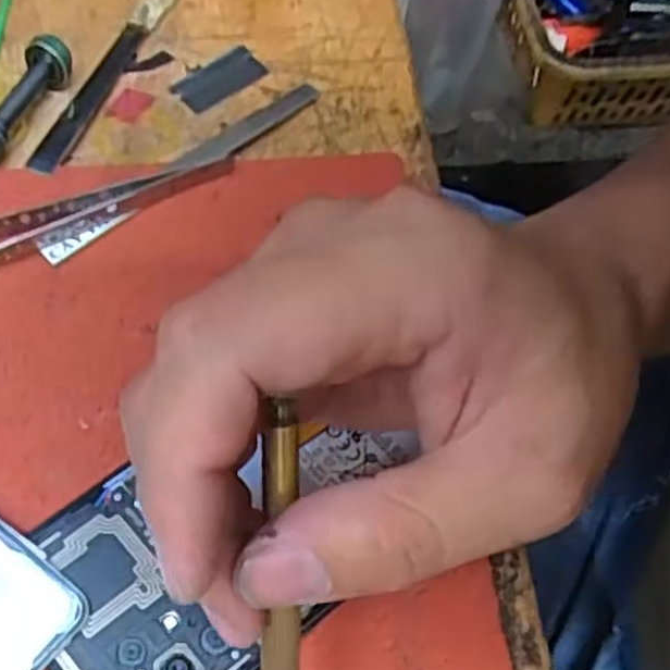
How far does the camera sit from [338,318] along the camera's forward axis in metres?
0.14

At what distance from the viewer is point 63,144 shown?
1.056ft

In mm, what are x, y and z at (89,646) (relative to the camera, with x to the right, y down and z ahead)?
(-67, 85, 205)

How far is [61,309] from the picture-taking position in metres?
0.28

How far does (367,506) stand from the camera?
0.510 feet

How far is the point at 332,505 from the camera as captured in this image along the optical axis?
156 mm

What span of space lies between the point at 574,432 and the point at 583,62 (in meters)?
0.45

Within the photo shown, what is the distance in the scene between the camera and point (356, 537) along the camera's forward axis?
0.15 meters

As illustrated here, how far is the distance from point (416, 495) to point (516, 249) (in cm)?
5.0

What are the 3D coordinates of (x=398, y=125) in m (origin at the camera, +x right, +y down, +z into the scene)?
(0.022, -0.076, 0.350)

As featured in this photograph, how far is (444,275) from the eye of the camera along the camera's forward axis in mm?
151

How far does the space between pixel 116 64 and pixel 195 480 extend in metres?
0.26

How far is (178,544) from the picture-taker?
0.13 meters

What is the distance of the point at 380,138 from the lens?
0.35 metres

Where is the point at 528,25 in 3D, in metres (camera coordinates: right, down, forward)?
(0.114, -0.181, 0.582)
